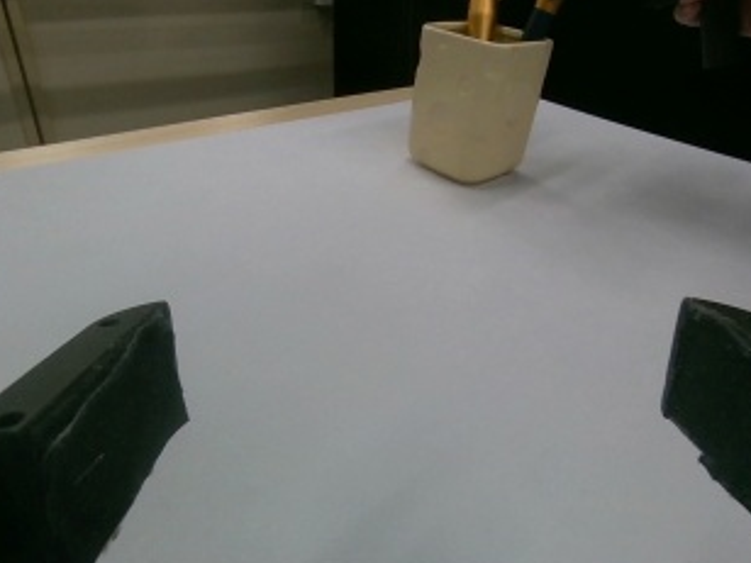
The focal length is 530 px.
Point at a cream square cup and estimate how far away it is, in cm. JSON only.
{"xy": [476, 76], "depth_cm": 38.1}
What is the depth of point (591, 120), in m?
0.618
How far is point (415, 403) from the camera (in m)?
0.232
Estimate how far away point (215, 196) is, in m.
0.378
